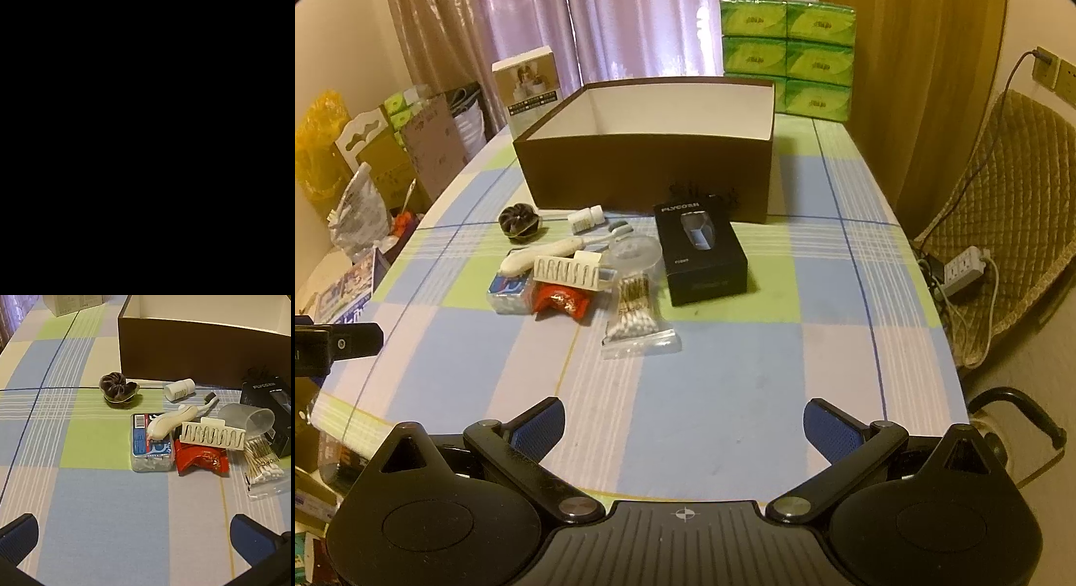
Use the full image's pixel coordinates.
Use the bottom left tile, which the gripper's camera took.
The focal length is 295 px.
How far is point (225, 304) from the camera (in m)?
0.60
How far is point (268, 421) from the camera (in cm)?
38.0
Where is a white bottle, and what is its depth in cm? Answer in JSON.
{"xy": [178, 389], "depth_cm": 46.7}
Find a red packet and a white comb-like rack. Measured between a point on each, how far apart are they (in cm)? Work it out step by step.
Red packet: pixel (202, 459), depth ≈ 36.9 cm
White comb-like rack: pixel (212, 434), depth ≈ 36.9 cm
Difference across the image ≈ 3.5 cm
Depth difference = 36.9 − 36.9 = 0.0 cm
Total distance = √(difference across the image² + depth difference²) = √(3.5² + 0.0²) = 3.5 cm
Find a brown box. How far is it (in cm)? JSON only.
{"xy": [216, 351], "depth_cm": 44.2}
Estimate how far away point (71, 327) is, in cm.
65.0
